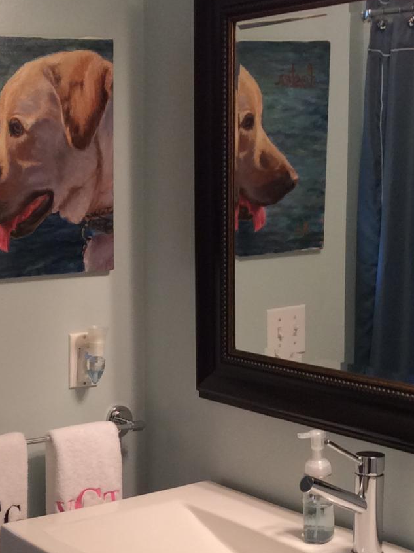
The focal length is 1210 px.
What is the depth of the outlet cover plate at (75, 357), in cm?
253.9
